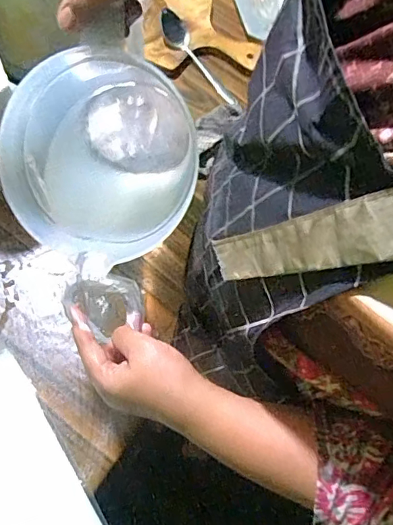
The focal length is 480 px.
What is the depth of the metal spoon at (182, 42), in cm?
72.3
